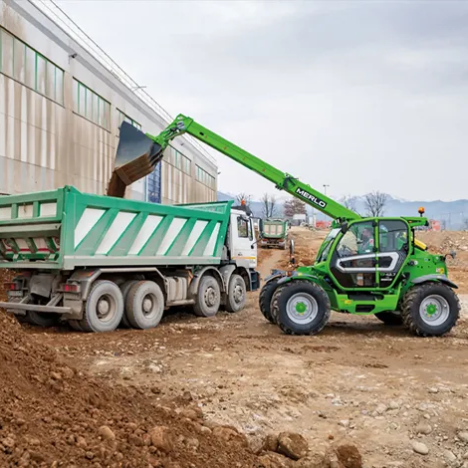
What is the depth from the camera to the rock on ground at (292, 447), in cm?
405.1
